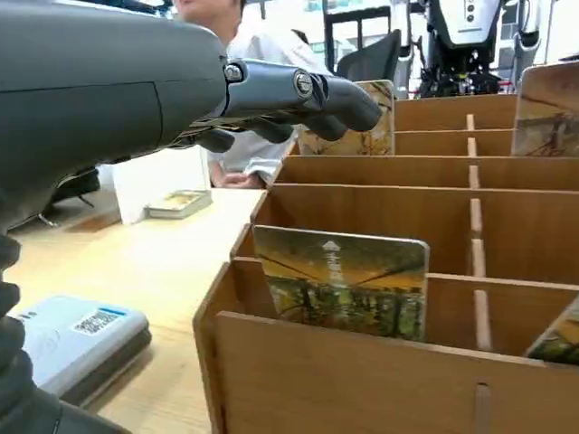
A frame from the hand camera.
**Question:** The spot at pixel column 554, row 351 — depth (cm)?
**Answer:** 9.3

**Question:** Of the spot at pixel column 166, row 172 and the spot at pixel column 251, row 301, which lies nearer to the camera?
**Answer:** spot at pixel column 251, row 301

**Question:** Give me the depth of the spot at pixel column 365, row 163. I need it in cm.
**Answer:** 18.7

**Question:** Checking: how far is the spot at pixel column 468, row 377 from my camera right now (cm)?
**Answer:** 9.8

